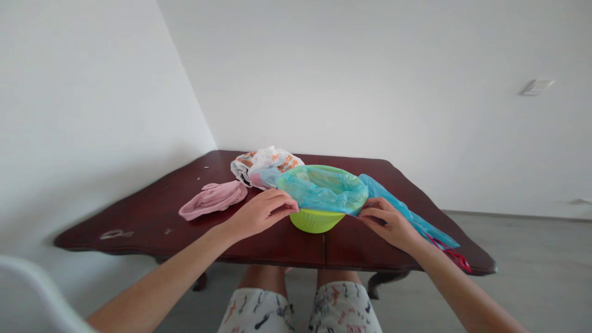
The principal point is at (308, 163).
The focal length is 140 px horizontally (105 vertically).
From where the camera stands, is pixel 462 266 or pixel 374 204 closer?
pixel 374 204

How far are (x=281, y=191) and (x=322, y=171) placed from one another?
0.20m

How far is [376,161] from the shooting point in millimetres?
1081

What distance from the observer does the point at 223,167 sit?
106.5 cm

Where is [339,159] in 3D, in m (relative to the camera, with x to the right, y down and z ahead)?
(0.250, -0.047, 1.145)

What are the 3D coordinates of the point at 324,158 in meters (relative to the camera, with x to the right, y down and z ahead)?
(0.137, -0.060, 1.196)

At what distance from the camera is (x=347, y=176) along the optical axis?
449 millimetres

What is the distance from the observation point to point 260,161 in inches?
25.96

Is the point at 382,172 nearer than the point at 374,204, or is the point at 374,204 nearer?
the point at 374,204

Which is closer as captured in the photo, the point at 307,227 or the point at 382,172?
the point at 307,227

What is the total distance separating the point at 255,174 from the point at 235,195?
5.22 inches

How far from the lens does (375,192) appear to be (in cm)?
64.0

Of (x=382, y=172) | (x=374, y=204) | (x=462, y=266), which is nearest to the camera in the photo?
(x=374, y=204)

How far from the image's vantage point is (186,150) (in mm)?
842

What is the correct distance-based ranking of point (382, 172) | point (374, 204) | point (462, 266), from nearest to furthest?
point (374, 204) < point (462, 266) < point (382, 172)

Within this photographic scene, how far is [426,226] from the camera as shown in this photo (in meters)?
0.52

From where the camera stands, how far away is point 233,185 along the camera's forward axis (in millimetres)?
585

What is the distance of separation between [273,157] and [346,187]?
0.38m

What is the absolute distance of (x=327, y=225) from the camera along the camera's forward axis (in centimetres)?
47.9

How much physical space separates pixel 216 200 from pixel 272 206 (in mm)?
369

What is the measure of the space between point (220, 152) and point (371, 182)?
1.17m

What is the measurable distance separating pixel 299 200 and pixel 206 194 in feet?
1.38

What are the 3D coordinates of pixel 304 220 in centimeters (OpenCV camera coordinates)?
(-1.4, 24.3, 47.0)
